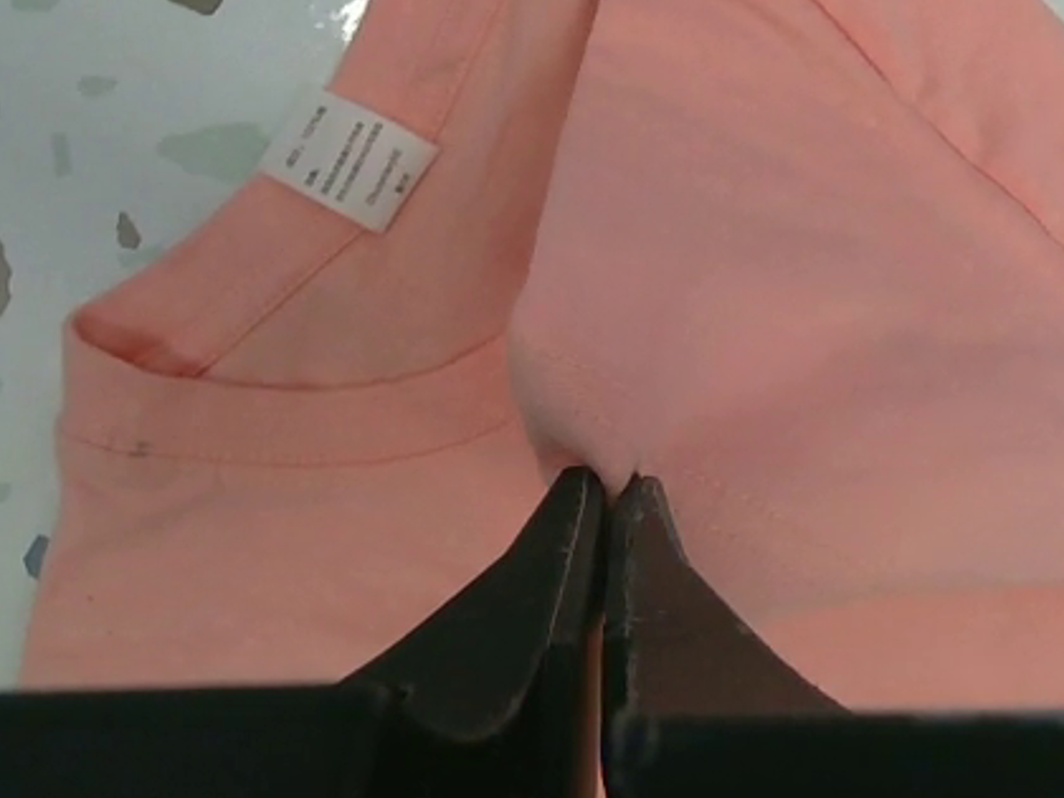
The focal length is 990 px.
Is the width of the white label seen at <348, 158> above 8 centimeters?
no

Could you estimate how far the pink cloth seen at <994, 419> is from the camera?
24.9 centimeters

